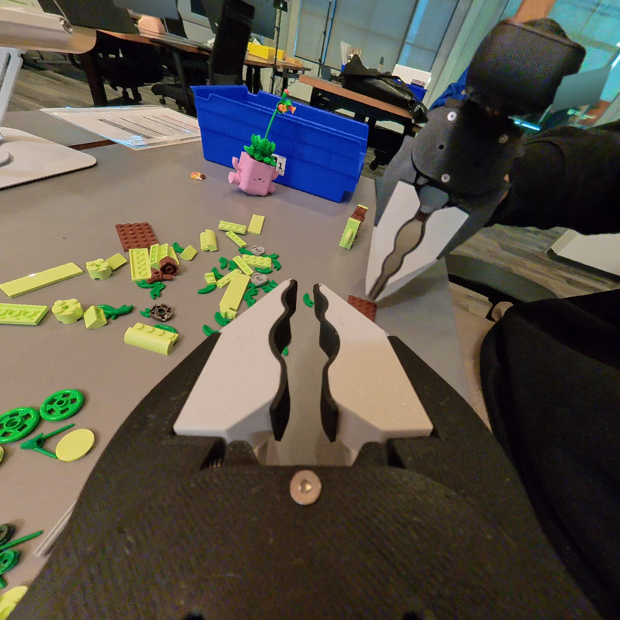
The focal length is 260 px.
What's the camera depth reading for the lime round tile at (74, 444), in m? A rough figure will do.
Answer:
0.14 m
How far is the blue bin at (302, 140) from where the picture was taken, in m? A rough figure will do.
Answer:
0.42 m
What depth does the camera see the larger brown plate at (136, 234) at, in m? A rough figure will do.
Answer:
0.28 m
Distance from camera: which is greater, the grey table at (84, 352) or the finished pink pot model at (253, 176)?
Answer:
the finished pink pot model
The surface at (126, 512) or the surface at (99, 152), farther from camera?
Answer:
the surface at (99, 152)
